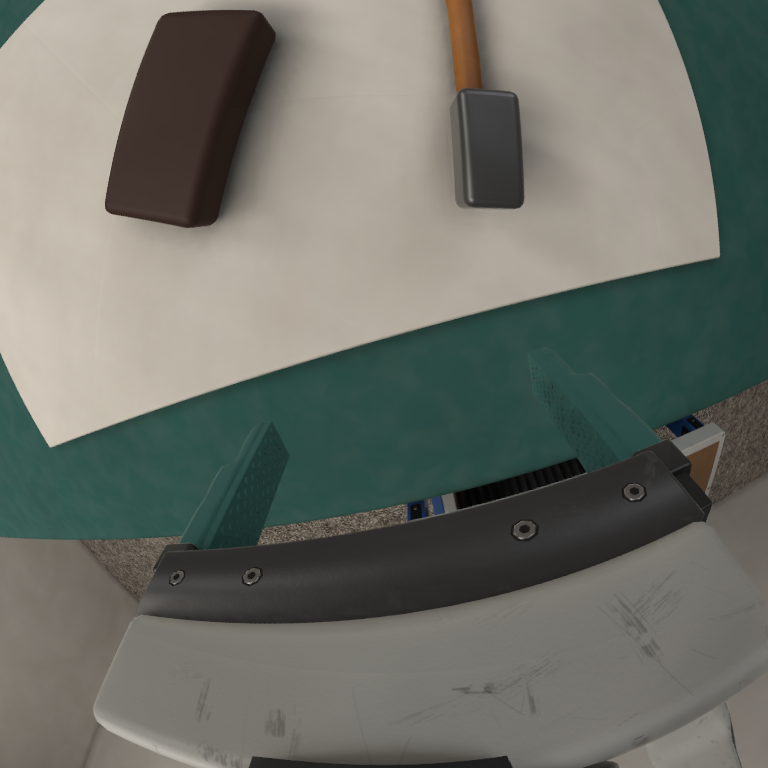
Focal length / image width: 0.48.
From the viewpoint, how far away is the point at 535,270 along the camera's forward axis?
0.345m

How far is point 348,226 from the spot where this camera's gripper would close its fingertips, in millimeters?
244

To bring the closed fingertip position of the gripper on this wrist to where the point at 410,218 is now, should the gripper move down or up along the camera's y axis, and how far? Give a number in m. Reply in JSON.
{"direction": "up", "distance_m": 0.168}

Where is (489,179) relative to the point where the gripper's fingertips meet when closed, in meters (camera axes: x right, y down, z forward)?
(0.072, -0.163, 0.086)

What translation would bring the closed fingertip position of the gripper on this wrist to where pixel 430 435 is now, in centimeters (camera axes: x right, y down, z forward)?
(5.0, 5.3, 29.4)

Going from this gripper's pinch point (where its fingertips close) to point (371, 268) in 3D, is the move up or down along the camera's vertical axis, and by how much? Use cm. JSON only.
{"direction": "up", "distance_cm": 12.3}

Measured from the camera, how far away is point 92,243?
1.074 ft

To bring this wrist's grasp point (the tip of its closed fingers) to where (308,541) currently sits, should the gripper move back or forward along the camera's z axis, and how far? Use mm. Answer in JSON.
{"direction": "back", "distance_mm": 86}

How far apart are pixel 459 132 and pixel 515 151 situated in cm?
4.5

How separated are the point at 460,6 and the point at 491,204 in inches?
8.54

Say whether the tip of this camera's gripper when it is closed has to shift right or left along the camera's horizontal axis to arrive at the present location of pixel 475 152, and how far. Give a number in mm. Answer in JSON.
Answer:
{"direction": "right", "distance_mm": 61}

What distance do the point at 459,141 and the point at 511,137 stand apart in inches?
1.58

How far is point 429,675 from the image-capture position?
36 mm

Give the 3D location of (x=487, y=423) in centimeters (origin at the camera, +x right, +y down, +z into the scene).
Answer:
(12.7, 4.8, 43.8)

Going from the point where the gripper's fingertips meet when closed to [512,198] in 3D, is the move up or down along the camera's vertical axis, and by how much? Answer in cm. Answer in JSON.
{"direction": "up", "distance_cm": 15.1}

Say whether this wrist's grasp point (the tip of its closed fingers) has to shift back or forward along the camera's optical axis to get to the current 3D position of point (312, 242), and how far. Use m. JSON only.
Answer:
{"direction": "forward", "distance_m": 0.186}

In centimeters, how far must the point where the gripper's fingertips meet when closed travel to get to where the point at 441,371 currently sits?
26.4

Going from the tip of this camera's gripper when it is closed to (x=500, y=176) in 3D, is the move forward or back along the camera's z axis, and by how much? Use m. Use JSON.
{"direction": "forward", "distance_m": 0.085}

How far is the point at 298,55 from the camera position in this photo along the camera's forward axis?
251 mm

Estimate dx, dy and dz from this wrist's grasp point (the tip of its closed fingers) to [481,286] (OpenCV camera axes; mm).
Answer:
(91, -108, 202)
